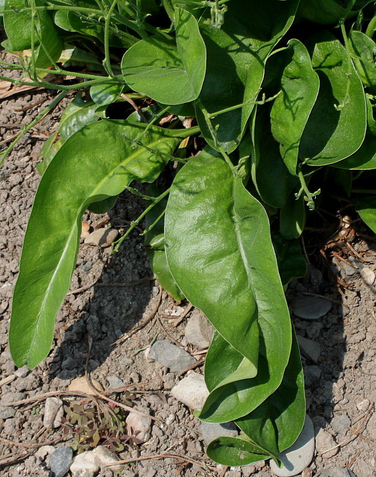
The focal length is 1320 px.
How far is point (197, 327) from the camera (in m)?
1.132
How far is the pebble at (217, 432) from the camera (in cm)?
110.0
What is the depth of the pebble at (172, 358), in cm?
112.8
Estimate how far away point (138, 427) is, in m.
1.105
